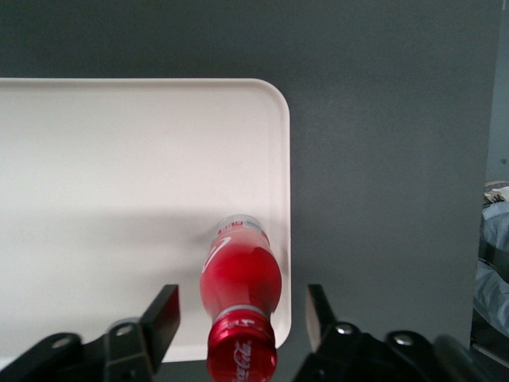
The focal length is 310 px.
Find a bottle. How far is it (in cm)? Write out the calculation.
Pixel: (240, 278)
Edges: (202, 299), (279, 299)
Size in pixels = 279 - 202 = 77 px
True size ≈ 4.5 cm
Depth = focal length × true size / size in pixels = 310 × 4.5 / 77 = 18.1 cm
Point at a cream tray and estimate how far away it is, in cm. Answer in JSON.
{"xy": [119, 159], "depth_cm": 28.3}
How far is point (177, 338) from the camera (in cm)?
29.9
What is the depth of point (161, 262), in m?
0.294
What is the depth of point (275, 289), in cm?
18.1
